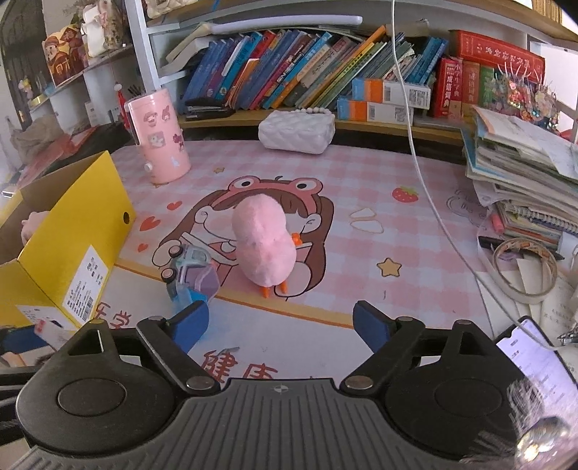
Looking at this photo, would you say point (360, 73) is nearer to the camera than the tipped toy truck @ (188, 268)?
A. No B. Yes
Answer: A
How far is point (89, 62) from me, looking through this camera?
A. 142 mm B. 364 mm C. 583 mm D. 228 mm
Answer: C
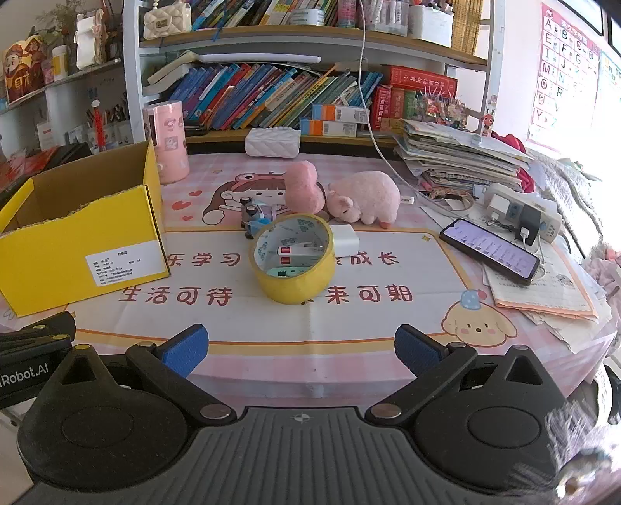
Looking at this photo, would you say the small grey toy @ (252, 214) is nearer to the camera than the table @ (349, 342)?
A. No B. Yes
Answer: A
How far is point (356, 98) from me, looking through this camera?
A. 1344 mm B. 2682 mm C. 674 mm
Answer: C
